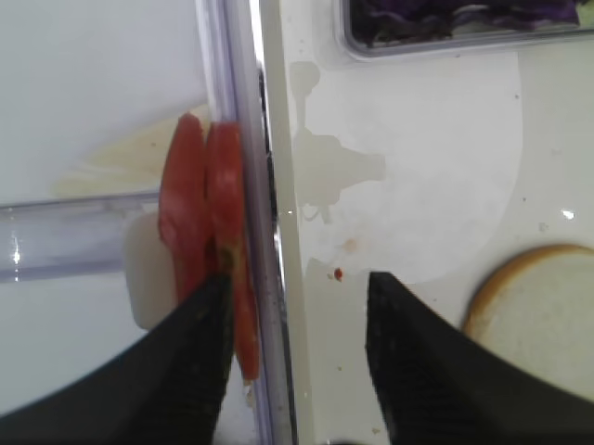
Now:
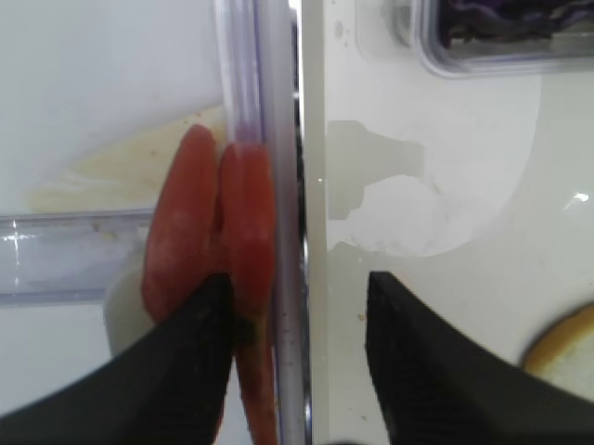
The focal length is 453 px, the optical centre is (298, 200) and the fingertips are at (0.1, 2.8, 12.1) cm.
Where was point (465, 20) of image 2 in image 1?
[385, 27]
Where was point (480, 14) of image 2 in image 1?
[390, 19]
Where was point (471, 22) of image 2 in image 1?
[390, 28]
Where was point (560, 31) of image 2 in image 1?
[454, 29]
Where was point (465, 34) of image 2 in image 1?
[387, 38]
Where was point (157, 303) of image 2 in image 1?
[169, 235]
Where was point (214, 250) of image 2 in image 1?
[204, 204]
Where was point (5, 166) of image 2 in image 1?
[32, 160]
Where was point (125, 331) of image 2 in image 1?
[142, 260]
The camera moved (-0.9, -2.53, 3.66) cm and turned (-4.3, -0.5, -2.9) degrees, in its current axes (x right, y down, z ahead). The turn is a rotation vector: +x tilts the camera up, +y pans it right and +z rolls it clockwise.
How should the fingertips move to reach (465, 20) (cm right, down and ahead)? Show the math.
Match in image 1: (385, 27)
Lens distortion: small
With the camera's turn undone = (385, 27) rotated by (4.3, 0.5, 2.9) degrees = (402, -9)
Disparity in x = 402 - 465 = -63 px
Pixels from centre = 402 - 298 = 104 px
Depth = (focal length * move right - pixels from centre * move ahead) / disparity = (453 * (-0.9) - 104 * 3.66) / (-63) = (-407.7 - 380.64) / (-63) = -788.34 / (-63) = 12.5 cm
Right of the camera = (x - centre x) * depth / focal length = (465 - 298) * 12.5 / 453 = 4.6 cm
Down from the camera = (y - centre y) * depth / focal length = (20 - 200) * 12.5 / 453 = -5.0 cm
From the fingertips = (right, down, depth) - fingertips = (4.6, -5.0, 12.5) - (0.1, 2.8, 12.1) = (4.5, -7.8, 0.4) cm
Between the fingers? no
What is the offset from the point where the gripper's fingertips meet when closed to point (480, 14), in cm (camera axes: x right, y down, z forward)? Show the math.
Match in image 1: (390, 19)
Lens distortion: small
With the camera's turn undone = (390, 19) rotated by (4.3, 0.5, 2.9) degrees = (408, -17)
Disparity in x = 408 - 480 = -72 px
Pixels from centre = 408 - 298 = 110 px
Depth = (focal length * move right - pixels from centre * move ahead) / disparity = (453 * (-0.9) - 110 * 3.66) / (-72) = (-407.7 - 402.6) / (-72) = -810.3 / (-72) = 11.3 cm
Right of the camera = (x - centre x) * depth / focal length = (480 - 298) * 11.3 / 453 = 4.5 cm
Down from the camera = (y - centre y) * depth / focal length = (14 - 200) * 11.3 / 453 = -4.6 cm
From the fingertips = (right, down, depth) - fingertips = (4.5, -4.6, 11.3) - (0.1, 2.8, 12.1) = (4.4, -7.4, -0.8) cm
Between the fingers? no
